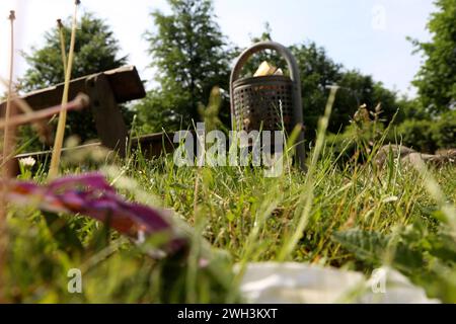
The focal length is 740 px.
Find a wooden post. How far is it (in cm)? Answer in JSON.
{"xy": [106, 113], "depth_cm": 343.2}
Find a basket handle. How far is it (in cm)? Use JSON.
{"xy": [294, 86], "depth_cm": 434.4}
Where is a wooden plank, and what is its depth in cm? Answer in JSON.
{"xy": [143, 141], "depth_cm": 347.7}
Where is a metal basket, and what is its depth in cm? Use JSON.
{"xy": [268, 97], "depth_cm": 431.5}
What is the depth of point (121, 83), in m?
3.44
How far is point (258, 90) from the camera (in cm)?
433.6
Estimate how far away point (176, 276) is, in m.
1.71
